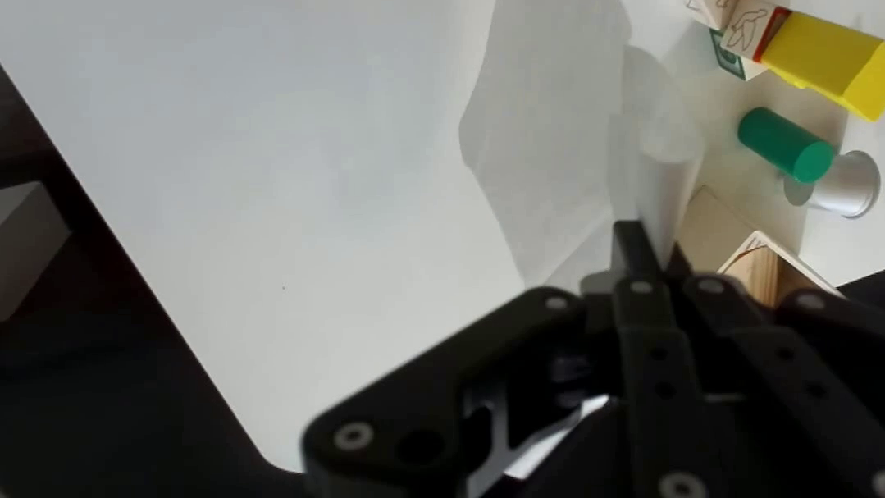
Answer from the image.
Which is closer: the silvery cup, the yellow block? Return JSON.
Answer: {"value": "yellow block"}
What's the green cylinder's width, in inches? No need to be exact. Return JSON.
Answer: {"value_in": 1}
